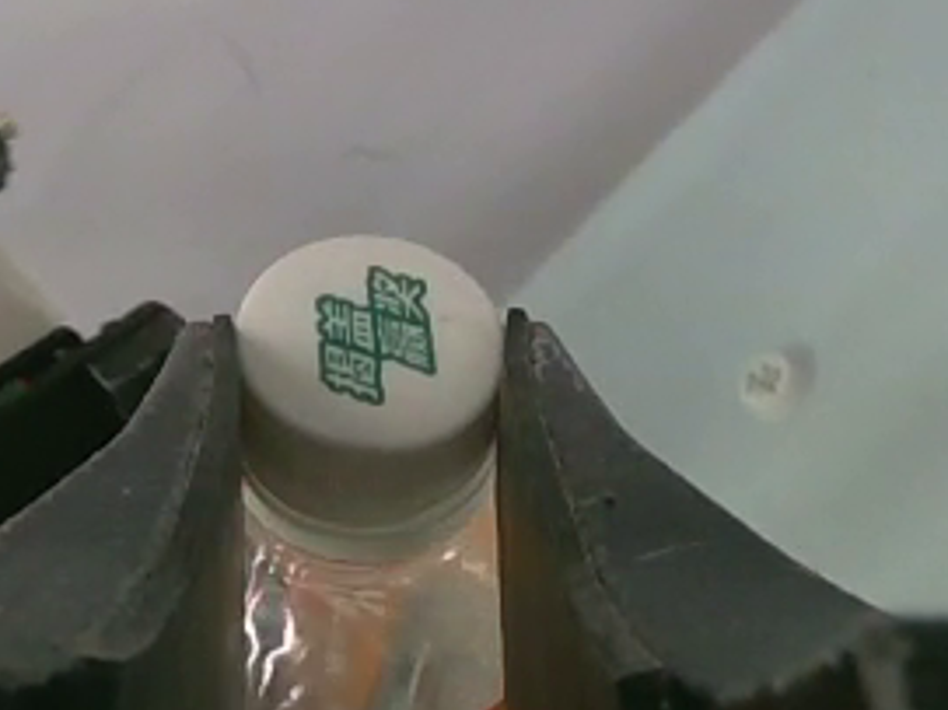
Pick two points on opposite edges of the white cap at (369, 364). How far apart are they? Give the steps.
Actual span ≈ 3.4 cm
Endpoints: (369, 239), (369, 557)
Span in pixels = 557 - 239 = 318 px
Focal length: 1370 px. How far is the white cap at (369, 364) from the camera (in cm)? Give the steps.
Depth = focal length · actual span / span in pixels = 1370 · 3.4 / 318 = 14.6 cm
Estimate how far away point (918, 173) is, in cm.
68.5
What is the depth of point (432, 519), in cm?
14.6
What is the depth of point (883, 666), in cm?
3.6
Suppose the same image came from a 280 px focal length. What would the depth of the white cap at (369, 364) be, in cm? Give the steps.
Depth = focal length · actual span / span in pixels = 280 · 3.4 / 318 = 3.0 cm
